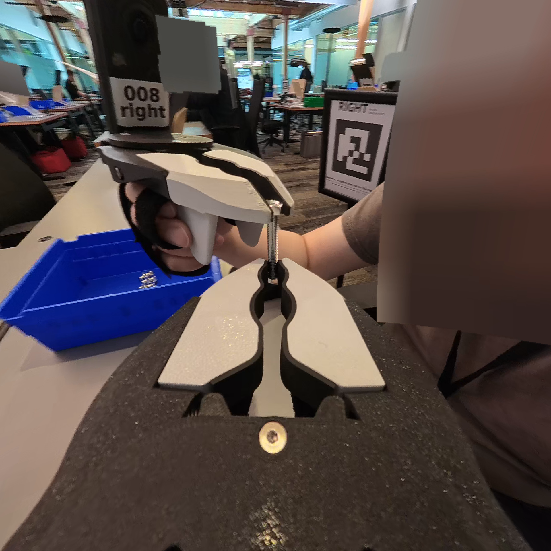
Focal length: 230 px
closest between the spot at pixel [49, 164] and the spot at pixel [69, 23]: the spot at pixel [49, 164]
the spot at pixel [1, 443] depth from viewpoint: 10.9 inches
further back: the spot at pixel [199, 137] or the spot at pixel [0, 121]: the spot at pixel [0, 121]
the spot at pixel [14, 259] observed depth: 22.9 inches
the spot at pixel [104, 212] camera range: 33.2 inches
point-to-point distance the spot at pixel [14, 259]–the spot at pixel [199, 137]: 28.3 inches
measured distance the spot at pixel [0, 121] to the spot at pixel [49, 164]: 30.5 inches
